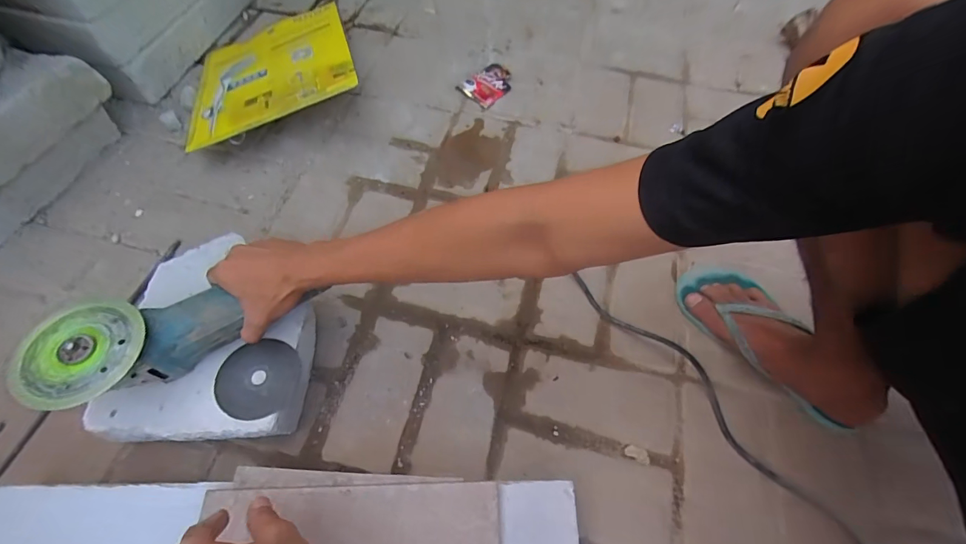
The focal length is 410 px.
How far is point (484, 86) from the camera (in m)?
0.807
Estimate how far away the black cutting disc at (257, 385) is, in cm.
46.2
